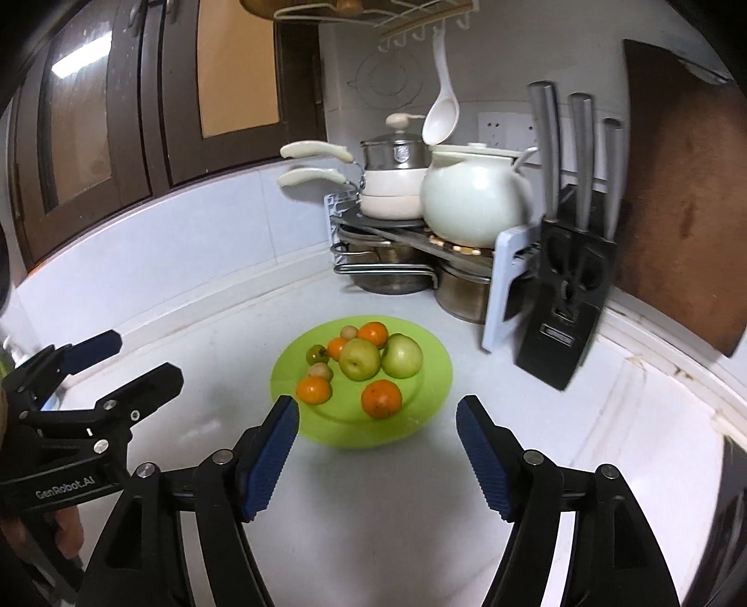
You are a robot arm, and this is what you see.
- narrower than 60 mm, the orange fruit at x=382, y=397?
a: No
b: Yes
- b
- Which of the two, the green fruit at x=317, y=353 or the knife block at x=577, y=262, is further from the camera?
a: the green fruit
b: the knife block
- a
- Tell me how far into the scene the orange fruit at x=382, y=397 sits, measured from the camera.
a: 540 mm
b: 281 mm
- b
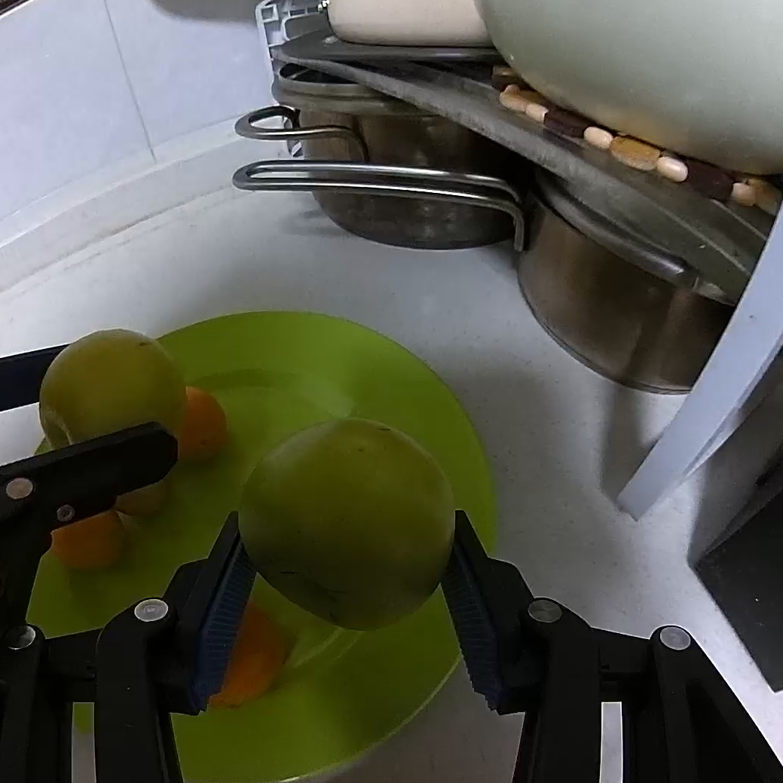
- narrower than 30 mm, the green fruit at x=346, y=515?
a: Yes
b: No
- b
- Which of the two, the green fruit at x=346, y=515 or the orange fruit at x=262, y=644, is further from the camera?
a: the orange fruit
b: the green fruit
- a
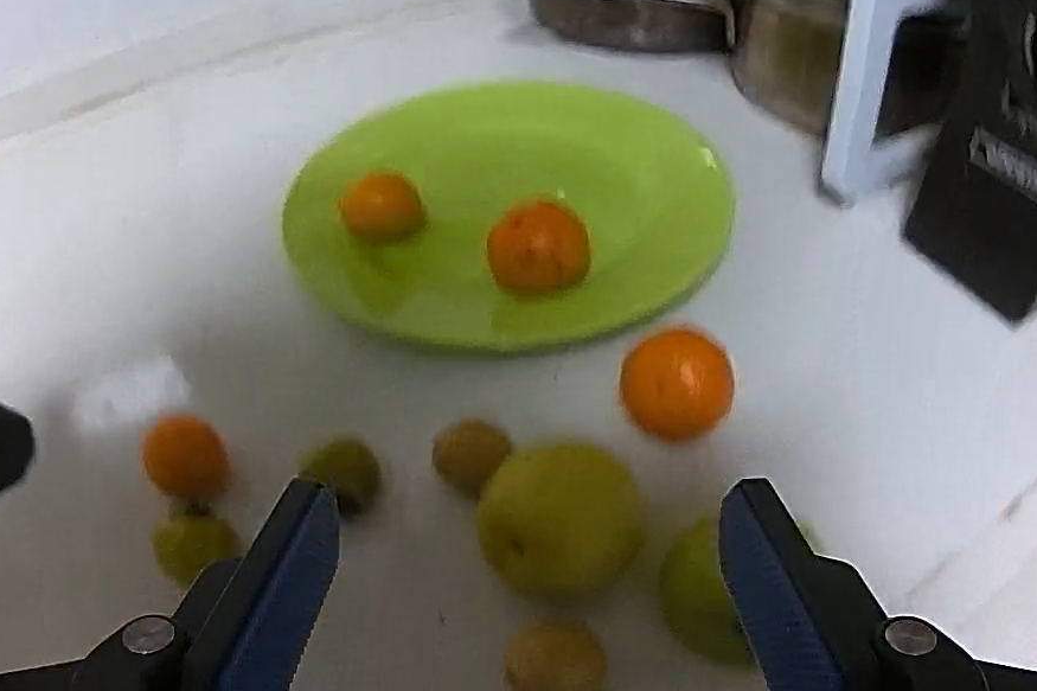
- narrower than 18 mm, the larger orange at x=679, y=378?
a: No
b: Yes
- a
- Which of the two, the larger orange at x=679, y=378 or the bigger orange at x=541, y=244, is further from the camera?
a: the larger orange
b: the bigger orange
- b
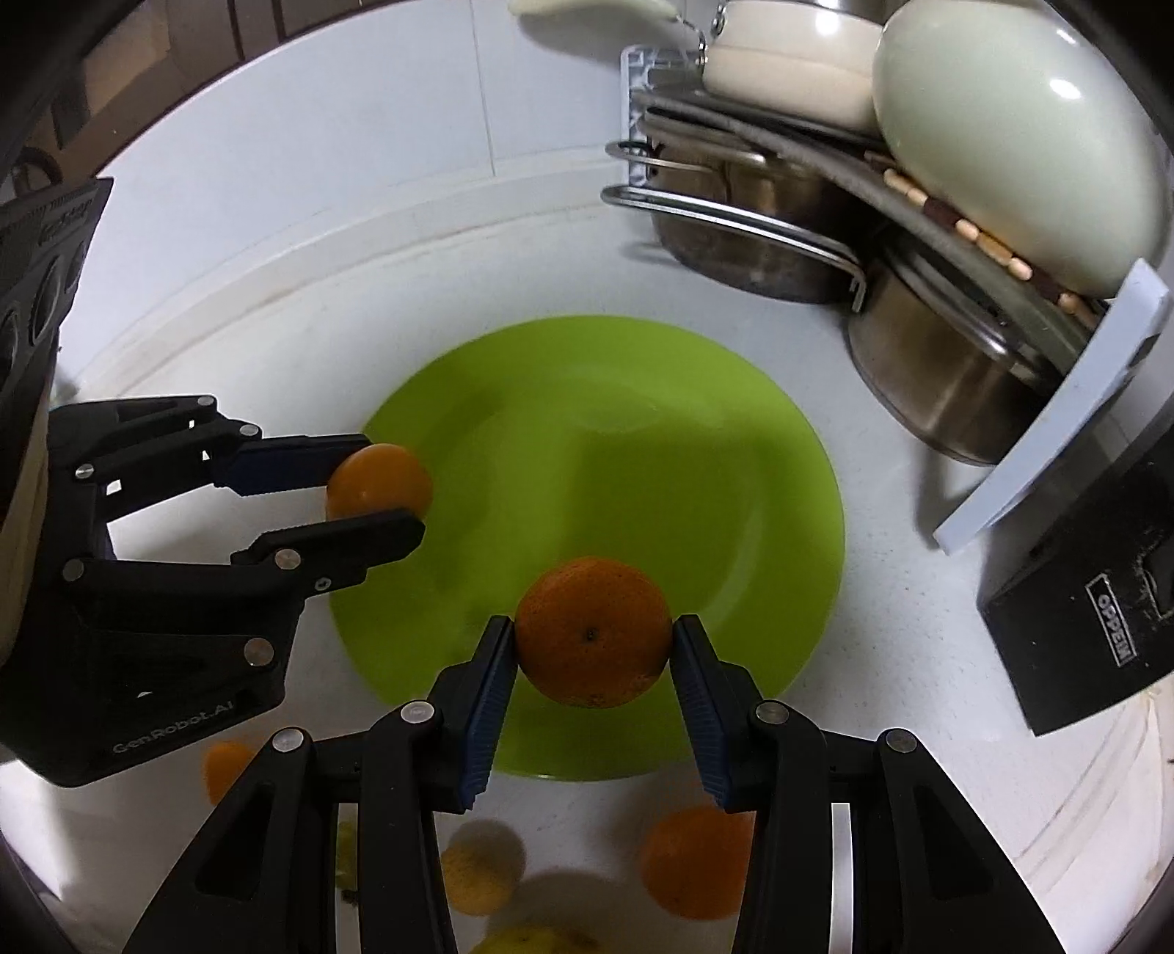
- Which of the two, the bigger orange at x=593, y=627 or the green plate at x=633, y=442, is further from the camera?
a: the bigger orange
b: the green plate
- b
